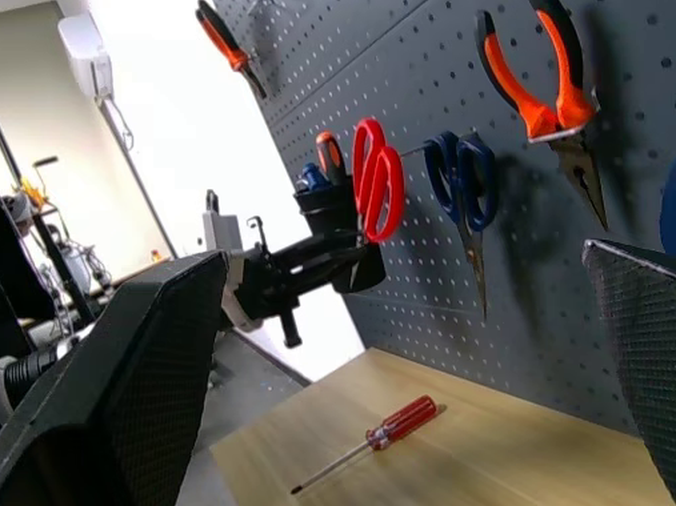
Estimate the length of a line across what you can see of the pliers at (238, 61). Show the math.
Physical size: about 15.1 cm
Opposite edges: (198, 4), (264, 97)
Apparent size = sqrt((264 - 198)^2 + (97 - 4)^2) = 114 px
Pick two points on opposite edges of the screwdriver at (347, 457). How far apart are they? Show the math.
Physical size: about 18.5 cm
Opposite edges: (291, 494), (433, 403)
Apparent size = sqrt((433 - 291)^2 + (494 - 403)^2) = 169 px
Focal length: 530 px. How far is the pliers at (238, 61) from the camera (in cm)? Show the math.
Distance = focal length * physical size / apparent size = 530 * 15.1 / 114 = 70.2 cm
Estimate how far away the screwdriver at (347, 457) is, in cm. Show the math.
Distance = focal length * physical size / apparent size = 530 * 18.5 / 169 = 58.0 cm
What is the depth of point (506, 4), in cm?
33.9
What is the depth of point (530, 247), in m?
0.42
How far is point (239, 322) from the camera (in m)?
0.42
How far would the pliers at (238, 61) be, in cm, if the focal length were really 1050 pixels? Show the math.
Distance = focal length * physical size / apparent size = 1050 * 15.1 / 114 = 139.1 cm
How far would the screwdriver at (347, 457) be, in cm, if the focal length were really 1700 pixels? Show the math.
Distance = focal length * physical size / apparent size = 1700 * 18.5 / 169 = 186.1 cm
